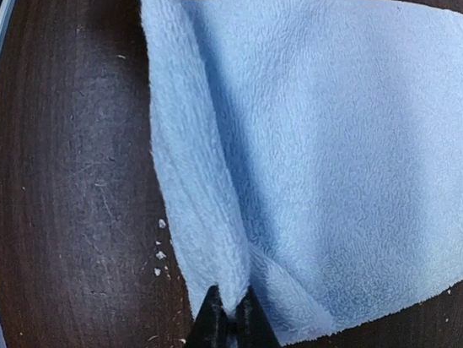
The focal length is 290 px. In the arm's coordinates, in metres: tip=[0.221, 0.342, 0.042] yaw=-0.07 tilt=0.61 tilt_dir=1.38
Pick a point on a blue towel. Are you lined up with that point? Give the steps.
Blue towel: pixel (320, 118)
Where the gripper would land, going straight down: (225, 276)
Gap right in the image ~ 0.043 m
Gap up in the image ~ 0.070 m
Image right, in the arm's axes = (cos(yaw), sin(yaw)) = (cos(-0.07), sin(-0.07)) = (0.998, -0.070)
Image up, in the arm's axes = (-sin(yaw), cos(yaw)) = (0.070, 0.998)
Move = gap right * image right + gap up * image up = 0.043 * (0.998, -0.070) + 0.070 * (0.070, 0.998) = (0.048, 0.067) m
Target = tip + move = (0.221, 0.342) + (0.048, 0.067) = (0.269, 0.409) m
Length of the move = sqrt(0.048**2 + 0.067**2) = 0.082 m
Lined up (within 0.02 m)? 0.082 >= 0.02, so no
